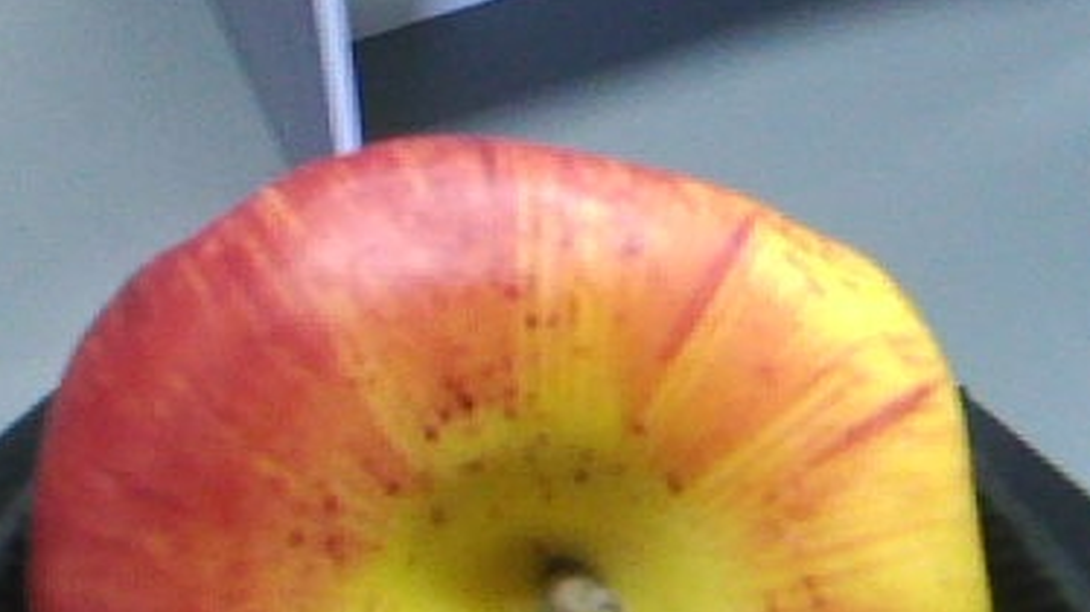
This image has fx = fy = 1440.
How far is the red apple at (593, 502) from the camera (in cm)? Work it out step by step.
True size ≈ 5.8 cm
Edges: (36, 502), (974, 502)
Size in pixels = 974 - 36 = 938 px
Distance = focal length * true size / size in pixels = 1440 * 5.8 / 938 = 8.9 cm
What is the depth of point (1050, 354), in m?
1.42
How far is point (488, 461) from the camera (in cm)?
8.8
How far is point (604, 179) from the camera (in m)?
0.09
